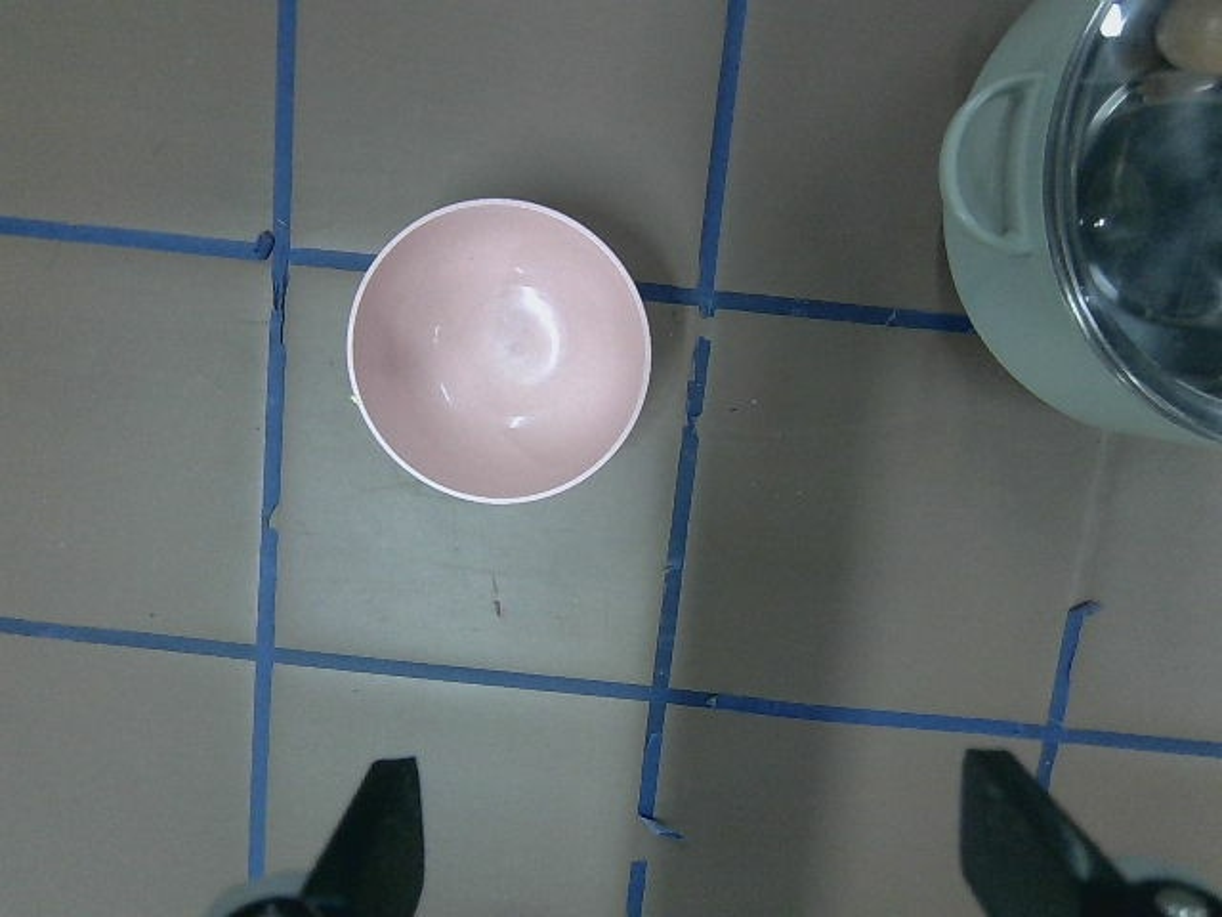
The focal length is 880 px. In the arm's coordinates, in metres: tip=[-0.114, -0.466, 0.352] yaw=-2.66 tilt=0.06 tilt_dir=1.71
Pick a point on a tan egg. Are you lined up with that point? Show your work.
Tan egg: pixel (1190, 52)
Where the gripper would land: (650, 460)
Gap right in the image ~ 0.251 m
Gap up in the image ~ 0.201 m
Image right, in the arm's axes = (cos(yaw), sin(yaw)) = (cos(-2.66), sin(-2.66)) = (-0.886, -0.463)
Image up, in the arm's axes = (-sin(yaw), cos(yaw)) = (0.463, -0.886)
Move = gap right * image right + gap up * image up = 0.251 * (-0.886, -0.463) + 0.201 * (0.463, -0.886) = (-0.129, -0.294) m
Target = tip + move = (-0.114, -0.466) + (-0.129, -0.294) = (-0.243, -0.760) m
Distance to move = sqrt((-0.129)**2 + (-0.294)**2) = 0.321 m
Lined up (within 0.02 m)? 0.321 >= 0.02, so no
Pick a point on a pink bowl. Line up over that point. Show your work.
Pink bowl: pixel (499, 329)
Where the gripper would land: (650, 460)
Gap right in the image ~ -0.083 m
Gap up in the image ~ 0.076 m
Image right, in the arm's axes = (cos(yaw), sin(yaw)) = (cos(-2.66), sin(-2.66)) = (-0.886, -0.463)
Image up, in the arm's axes = (-sin(yaw), cos(yaw)) = (0.463, -0.886)
Move = gap right * image right + gap up * image up = -0.083 * (-0.886, -0.463) + 0.076 * (0.463, -0.886) = (0.109, -0.029) m
Target = tip + move = (-0.114, -0.466) + (0.109, -0.029) = (-0.005, -0.495) m
Distance to move = sqrt(0.109**2 + (-0.029)**2) = 0.113 m
Already lined up (within 0.02 m)? 0.113 >= 0.02, so no
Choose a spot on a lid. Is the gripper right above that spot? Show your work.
Lid: pixel (1135, 142)
Where the gripper would land: (650, 460)
Gap right in the image ~ 0.239 m
Gap up in the image ~ 0.165 m
Image right, in the arm's axes = (cos(yaw), sin(yaw)) = (cos(-2.66), sin(-2.66)) = (-0.886, -0.463)
Image up, in the arm's axes = (-sin(yaw), cos(yaw)) = (0.463, -0.886)
Move = gap right * image right + gap up * image up = 0.239 * (-0.886, -0.463) + 0.165 * (0.463, -0.886) = (-0.135, -0.257) m
Target = tip + move = (-0.114, -0.466) + (-0.135, -0.257) = (-0.249, -0.723) m
Distance to move = sqrt((-0.135)**2 + (-0.257)**2) = 0.290 m
Lined up (within 0.02 m)? 0.290 >= 0.02, so no
